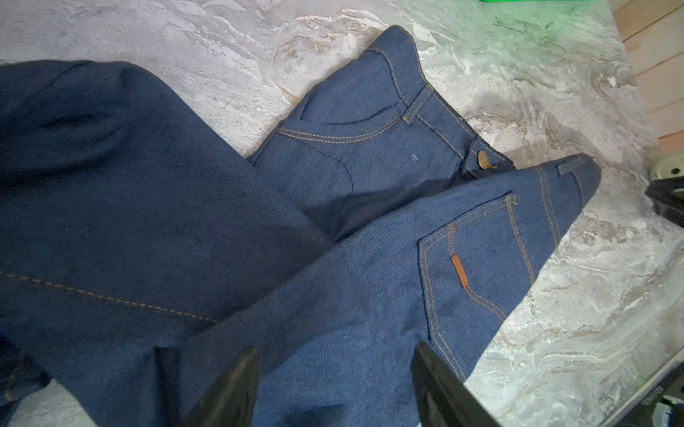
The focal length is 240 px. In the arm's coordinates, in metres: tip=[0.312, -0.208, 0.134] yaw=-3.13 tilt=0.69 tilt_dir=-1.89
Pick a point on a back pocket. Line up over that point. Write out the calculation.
Back pocket: at (477, 266)
Going straight down, the gripper lands at: (296, 308)
Gap right in the image: about 0.171 m
Gap up in the image: about 0.033 m
Image right, in the arm's axes = (cos(yaw), sin(yaw)) = (cos(-3.13), sin(-3.13)) = (-1.000, -0.012)
Image up, in the arm's axes = (-sin(yaw), cos(yaw)) = (0.012, -1.000)
Move = gap right * image right + gap up * image up = 0.171 * (-1.000, -0.012) + 0.033 * (0.012, -1.000) = (-0.171, -0.035) m
Target = tip + move = (0.312, -0.208) + (-0.171, -0.035) = (0.141, -0.243) m
Length of the move = sqrt((-0.171)^2 + (-0.035)^2) = 0.175 m
Lined up before moving (within 0.02 m)? 0.175 >= 0.02, so no
